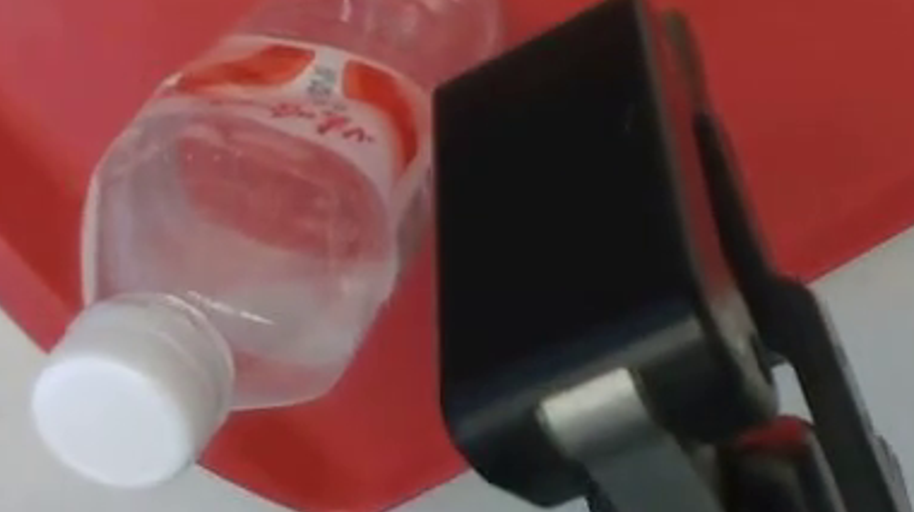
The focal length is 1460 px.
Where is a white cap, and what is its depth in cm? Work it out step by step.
Pixel: (135, 385)
Opposite edges: (79, 474), (191, 306)
Apparent span = √((191 − 79)² + (474 − 306)²) = 202 px
Real span ≈ 3.8 cm
Distance = focal length × real span / apparent span = 1460 × 3.8 / 202 = 27.5 cm
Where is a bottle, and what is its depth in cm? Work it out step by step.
Pixel: (258, 210)
Opposite edges: (131, 125), (395, 282)
Apparent span = √((395 − 131)² + (282 − 125)²) = 307 px
Real span ≈ 6.4 cm
Distance = focal length × real span / apparent span = 1460 × 6.4 / 307 = 30.4 cm
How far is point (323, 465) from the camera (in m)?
0.551
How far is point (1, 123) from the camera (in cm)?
49.0
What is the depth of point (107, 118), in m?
0.485
